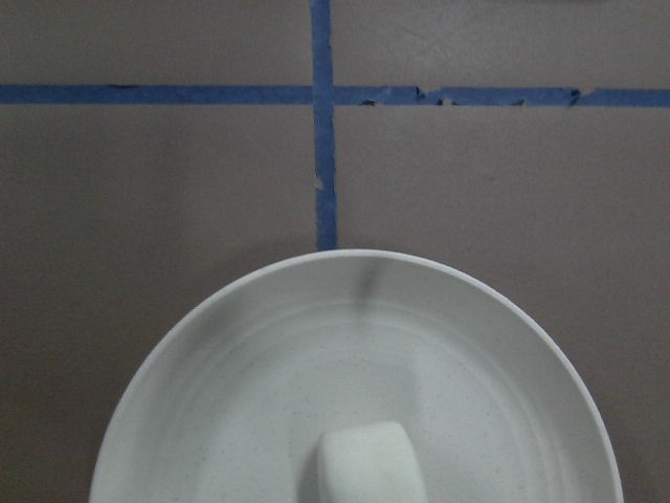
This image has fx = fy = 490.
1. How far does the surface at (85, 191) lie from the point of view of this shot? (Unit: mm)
Looks like 227 millimeters.
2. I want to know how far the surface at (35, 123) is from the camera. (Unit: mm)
231 millimeters, roughly.
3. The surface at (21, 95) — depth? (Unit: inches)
Maybe 9.2 inches.
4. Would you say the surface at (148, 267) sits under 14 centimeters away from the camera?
nope
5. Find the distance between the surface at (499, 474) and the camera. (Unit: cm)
Roughly 20.5 centimeters.
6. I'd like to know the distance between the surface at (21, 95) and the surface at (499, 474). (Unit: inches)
Approximately 11.0 inches.
